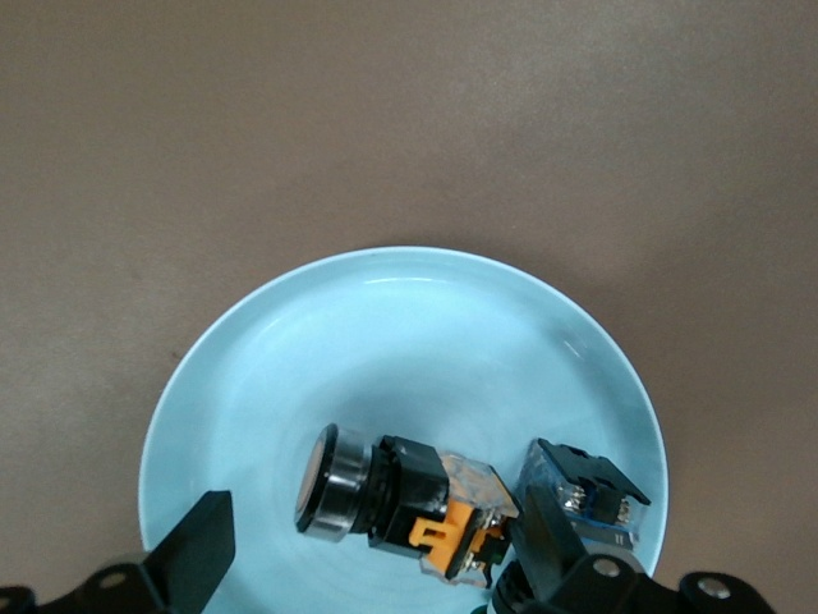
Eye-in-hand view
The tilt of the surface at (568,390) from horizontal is 11 deg.
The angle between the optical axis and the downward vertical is 7 deg.
